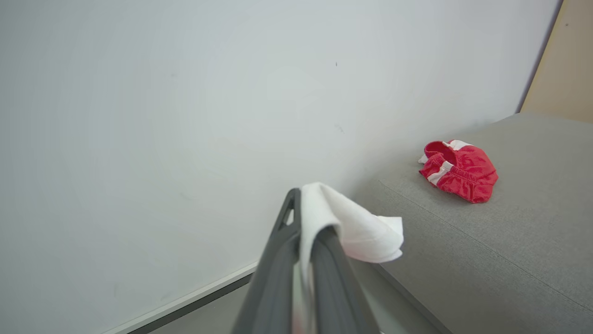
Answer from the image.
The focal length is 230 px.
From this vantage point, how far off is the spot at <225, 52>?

The range from the camera to the spot at <225, 52> is 42.8 cm.

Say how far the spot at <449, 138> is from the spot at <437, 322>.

The Euclidean distance from the spot at <449, 138> to the spot at <437, 322> measures 79.5 cm.

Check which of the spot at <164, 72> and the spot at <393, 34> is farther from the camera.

Of the spot at <164, 72> and the spot at <393, 34>, the one farther from the camera is the spot at <393, 34>.

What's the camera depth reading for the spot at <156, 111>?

The depth of the spot at <156, 111> is 41.0 cm.

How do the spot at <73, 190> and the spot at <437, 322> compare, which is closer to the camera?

In the comparison between the spot at <73, 190> and the spot at <437, 322>, the closer to the camera is the spot at <73, 190>.

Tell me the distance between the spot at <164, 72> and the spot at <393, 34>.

The spot at <164, 72> and the spot at <393, 34> are 57.9 cm apart.

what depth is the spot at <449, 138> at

Looking through the camera, the spot at <449, 138> is about 101.6 cm away.

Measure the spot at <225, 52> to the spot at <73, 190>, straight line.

The segment joining the spot at <225, 52> and the spot at <73, 190> has a length of 37.7 cm.

